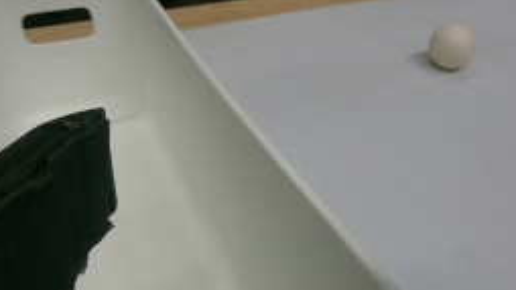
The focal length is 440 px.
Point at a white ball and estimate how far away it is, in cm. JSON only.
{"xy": [452, 41], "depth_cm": 38.5}
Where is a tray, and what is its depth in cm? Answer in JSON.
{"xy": [230, 270], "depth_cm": 21.1}
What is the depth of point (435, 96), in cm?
36.6
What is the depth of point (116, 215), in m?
0.240
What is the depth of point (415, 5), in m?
0.532
